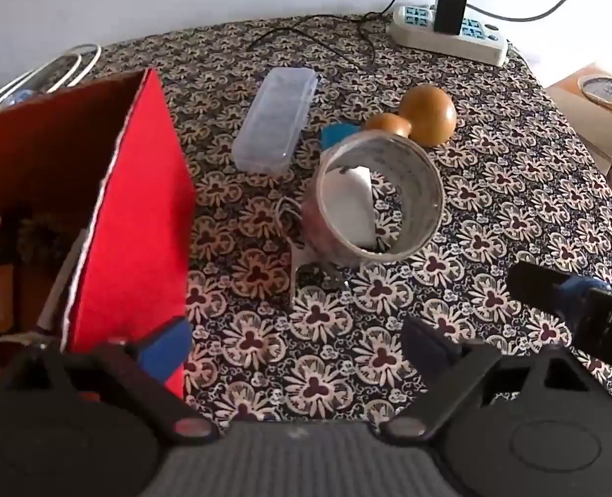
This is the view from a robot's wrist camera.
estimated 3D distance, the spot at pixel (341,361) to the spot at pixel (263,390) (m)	0.054
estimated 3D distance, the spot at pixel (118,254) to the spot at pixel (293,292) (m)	0.128
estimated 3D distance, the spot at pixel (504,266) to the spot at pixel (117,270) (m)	0.271
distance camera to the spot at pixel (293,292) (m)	0.252
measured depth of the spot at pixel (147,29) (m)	0.490
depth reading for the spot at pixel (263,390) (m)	0.223
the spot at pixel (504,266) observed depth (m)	0.264
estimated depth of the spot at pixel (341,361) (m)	0.233
